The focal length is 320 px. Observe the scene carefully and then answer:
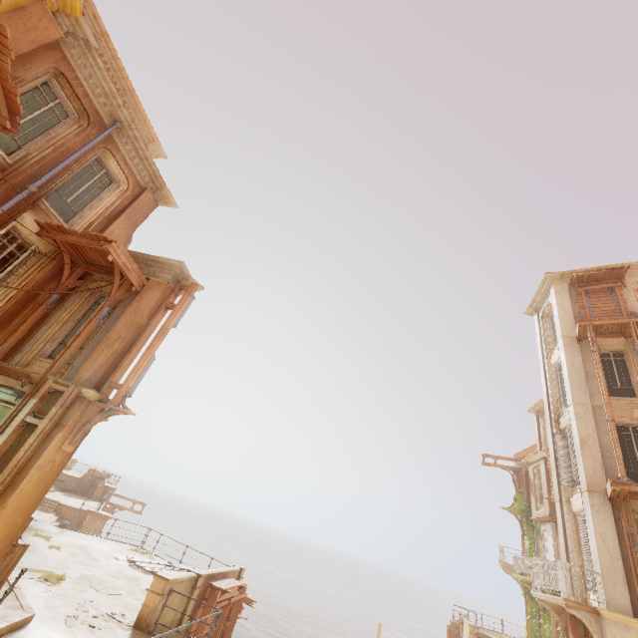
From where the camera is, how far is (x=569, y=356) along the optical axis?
16578mm

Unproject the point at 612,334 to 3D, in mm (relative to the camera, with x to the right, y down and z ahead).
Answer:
(14725, 775, 16000)

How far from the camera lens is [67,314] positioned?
10172 mm

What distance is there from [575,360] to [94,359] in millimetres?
20795

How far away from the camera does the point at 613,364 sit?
15.9 m

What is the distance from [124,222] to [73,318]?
401 cm

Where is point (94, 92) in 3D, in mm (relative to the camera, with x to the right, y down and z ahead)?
(-7179, -7243, 10188)

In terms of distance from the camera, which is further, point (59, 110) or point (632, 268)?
point (632, 268)

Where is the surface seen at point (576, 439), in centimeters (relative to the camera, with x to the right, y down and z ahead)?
(1171, 546, 1450)

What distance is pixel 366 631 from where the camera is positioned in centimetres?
5947

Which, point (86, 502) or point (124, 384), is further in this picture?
point (86, 502)

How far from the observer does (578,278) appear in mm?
18188

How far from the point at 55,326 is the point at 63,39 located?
830cm

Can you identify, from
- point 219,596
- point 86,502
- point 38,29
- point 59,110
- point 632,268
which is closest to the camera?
point 38,29

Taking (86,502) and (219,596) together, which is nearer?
(219,596)

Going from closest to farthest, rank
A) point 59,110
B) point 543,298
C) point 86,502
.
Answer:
1. point 59,110
2. point 543,298
3. point 86,502

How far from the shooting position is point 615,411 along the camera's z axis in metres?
14.5

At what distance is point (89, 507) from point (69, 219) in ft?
68.7

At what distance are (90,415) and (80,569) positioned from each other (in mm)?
8069

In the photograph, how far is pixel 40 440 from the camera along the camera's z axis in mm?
7383

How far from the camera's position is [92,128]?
34.1ft

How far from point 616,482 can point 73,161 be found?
71.8 feet

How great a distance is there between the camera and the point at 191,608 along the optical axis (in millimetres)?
10922
